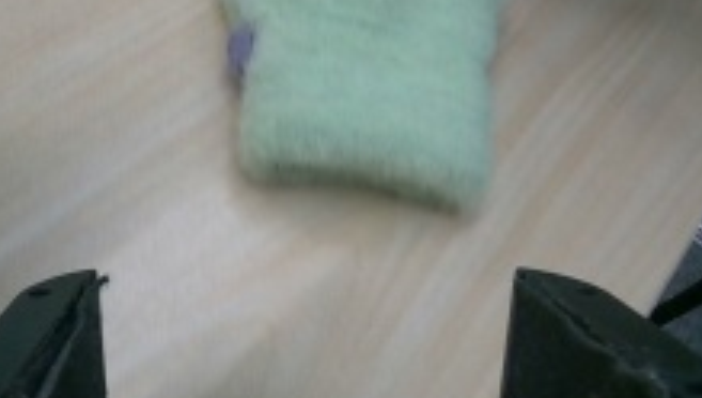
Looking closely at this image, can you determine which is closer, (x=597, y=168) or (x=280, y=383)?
(x=280, y=383)

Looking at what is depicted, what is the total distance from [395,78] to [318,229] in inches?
1.52

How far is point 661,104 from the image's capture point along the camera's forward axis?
9.01 inches

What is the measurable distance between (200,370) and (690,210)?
0.476ft

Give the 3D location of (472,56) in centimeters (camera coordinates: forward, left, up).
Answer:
(17.8, -2.9, 3.4)

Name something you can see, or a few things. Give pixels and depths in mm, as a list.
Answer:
- plain mitten (367, 46): 168 mm

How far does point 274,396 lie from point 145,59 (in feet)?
0.301

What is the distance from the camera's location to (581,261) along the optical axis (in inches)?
7.11

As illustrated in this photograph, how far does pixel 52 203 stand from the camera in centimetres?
14.2

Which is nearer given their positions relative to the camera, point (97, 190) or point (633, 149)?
point (97, 190)

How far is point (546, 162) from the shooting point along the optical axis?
7.79 inches

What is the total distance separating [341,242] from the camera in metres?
0.160

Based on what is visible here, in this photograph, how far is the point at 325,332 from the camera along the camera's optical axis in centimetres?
14.6

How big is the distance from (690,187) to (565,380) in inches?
5.70

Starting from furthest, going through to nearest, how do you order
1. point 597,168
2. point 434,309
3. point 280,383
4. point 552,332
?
1. point 597,168
2. point 434,309
3. point 280,383
4. point 552,332

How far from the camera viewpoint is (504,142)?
197 mm

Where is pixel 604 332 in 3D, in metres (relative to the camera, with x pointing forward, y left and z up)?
(0.082, -0.028, -0.015)

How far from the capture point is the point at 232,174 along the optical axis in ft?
0.529
